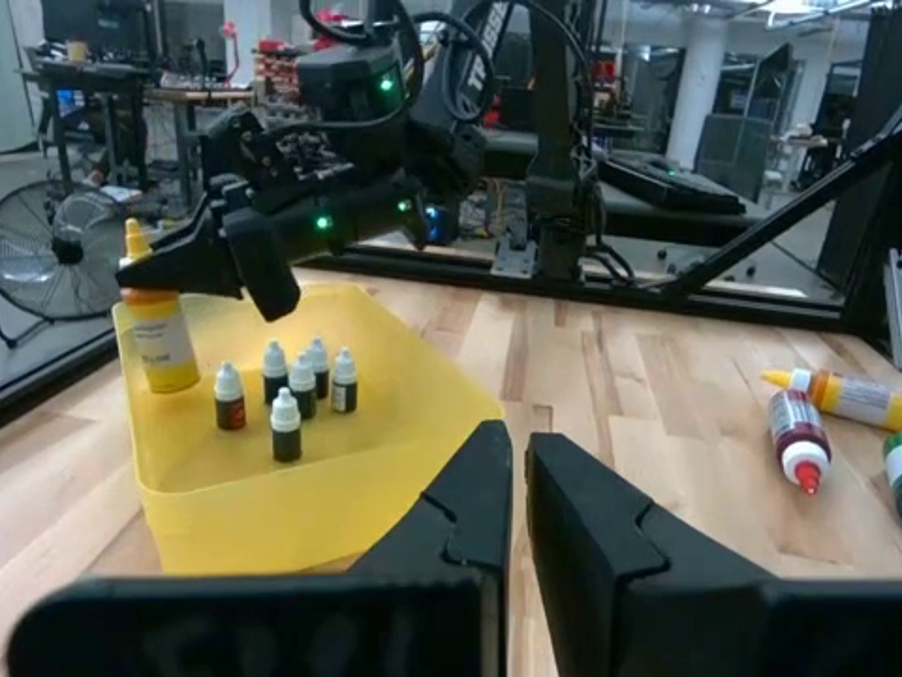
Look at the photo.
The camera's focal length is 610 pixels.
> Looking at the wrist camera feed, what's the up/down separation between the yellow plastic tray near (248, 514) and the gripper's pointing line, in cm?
According to the wrist camera, the yellow plastic tray sits relative to the claw's center line at 13.0 cm down.
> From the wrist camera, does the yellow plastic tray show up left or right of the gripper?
Compared with the jaws, the yellow plastic tray is off to the left.
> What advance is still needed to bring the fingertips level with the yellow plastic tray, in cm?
The forward offset of the yellow plastic tray from the gripper's fingertips along the tool axis is 16.3 cm.
